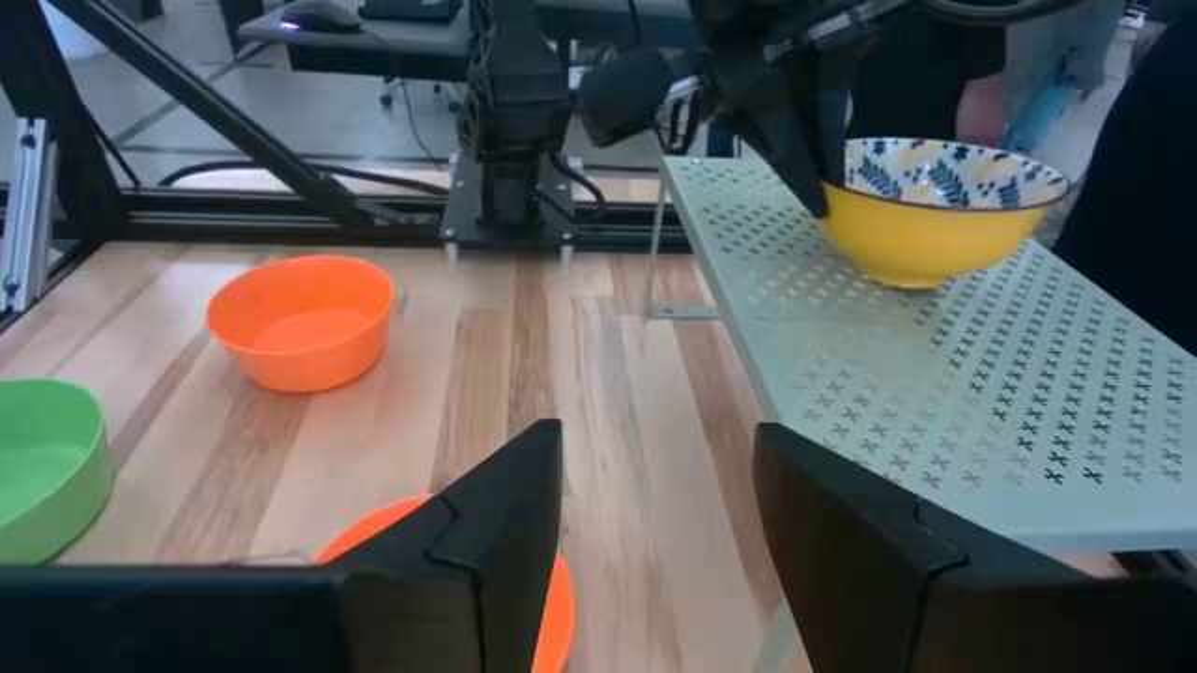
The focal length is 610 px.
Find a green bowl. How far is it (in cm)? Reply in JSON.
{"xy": [57, 408], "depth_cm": 34.0}
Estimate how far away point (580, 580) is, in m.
0.317
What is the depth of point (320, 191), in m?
0.528
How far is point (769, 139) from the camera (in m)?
0.281
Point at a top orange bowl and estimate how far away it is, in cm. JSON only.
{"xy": [302, 311], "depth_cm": 45.9}
